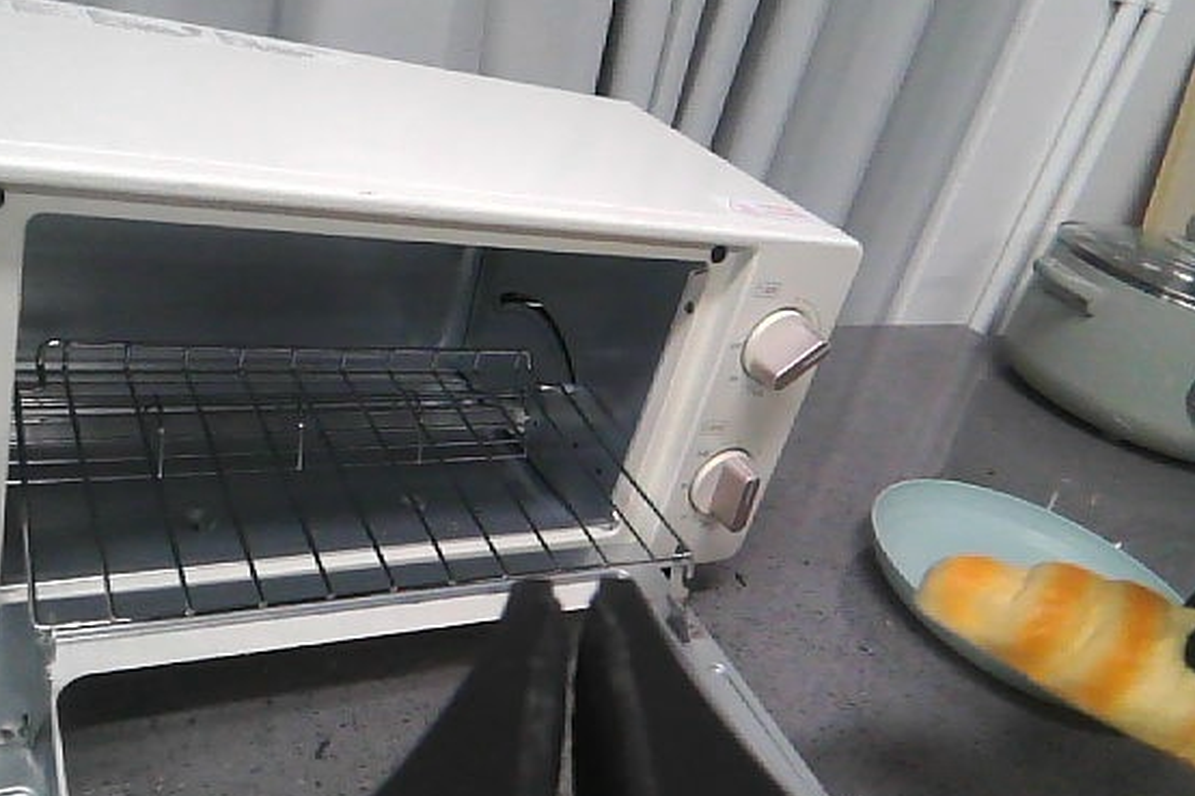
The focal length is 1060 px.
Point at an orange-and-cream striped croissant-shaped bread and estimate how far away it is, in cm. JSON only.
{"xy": [1099, 639], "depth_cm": 36.2}
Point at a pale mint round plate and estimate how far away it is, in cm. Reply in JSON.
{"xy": [926, 520], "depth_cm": 64.9}
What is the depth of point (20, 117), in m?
0.323
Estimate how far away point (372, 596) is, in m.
0.424
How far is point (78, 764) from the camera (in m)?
0.366
